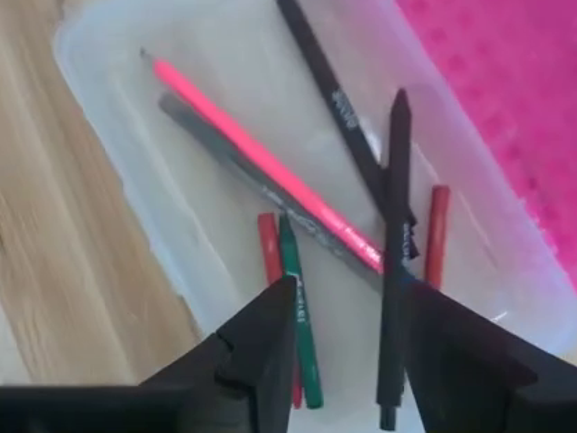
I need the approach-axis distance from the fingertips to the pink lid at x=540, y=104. 12.9 cm
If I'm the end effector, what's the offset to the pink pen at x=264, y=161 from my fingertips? Left 2.9 cm, up 0.8 cm, forward 10.4 cm
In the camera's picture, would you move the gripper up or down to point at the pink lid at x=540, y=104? Up
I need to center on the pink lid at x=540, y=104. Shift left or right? Right
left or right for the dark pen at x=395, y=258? Right
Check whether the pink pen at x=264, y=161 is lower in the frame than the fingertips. No
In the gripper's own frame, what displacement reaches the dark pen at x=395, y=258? Right 2.8 cm, down 2.9 cm, forward 8.2 cm
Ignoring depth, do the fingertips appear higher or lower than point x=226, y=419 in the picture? Higher
